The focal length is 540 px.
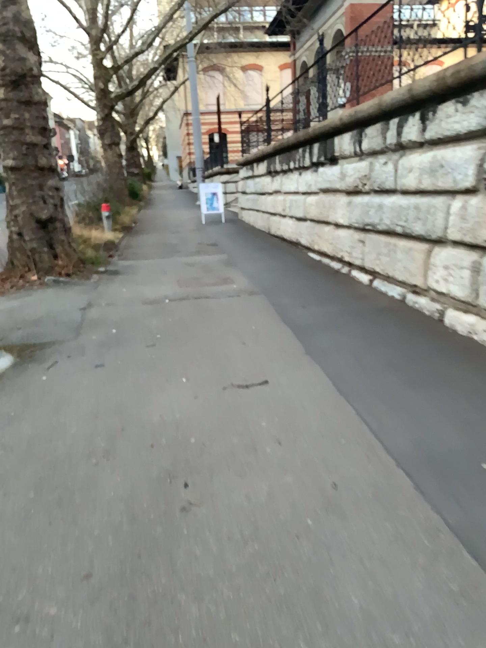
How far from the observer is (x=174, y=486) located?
262 centimetres

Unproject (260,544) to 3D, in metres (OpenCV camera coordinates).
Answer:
(0.08, 0.91, 2.18)

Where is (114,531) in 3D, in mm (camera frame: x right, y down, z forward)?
(-546, 916, 2322)

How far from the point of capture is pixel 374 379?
373cm

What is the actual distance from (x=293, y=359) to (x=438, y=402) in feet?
3.94

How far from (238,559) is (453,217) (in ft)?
11.9

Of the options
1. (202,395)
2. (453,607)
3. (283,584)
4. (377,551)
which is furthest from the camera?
(202,395)

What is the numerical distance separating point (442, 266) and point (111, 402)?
10.1ft

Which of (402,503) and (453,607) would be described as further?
(402,503)

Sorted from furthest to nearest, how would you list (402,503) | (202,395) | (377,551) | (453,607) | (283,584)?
(202,395), (402,503), (377,551), (283,584), (453,607)

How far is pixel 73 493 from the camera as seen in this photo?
2.62 meters

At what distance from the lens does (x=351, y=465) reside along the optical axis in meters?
2.70

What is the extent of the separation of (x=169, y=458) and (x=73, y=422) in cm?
84

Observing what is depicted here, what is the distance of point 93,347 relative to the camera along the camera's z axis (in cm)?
478

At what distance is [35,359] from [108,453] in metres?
1.96

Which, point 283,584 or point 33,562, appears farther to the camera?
point 33,562

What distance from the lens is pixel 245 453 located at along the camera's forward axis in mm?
2883

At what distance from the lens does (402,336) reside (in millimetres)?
4582

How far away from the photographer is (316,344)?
4516 mm

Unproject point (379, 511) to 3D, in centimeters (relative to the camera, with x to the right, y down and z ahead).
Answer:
(59, 83, 233)

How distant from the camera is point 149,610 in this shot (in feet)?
6.19

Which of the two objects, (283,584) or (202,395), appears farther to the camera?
(202,395)

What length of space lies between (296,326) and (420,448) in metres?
2.30
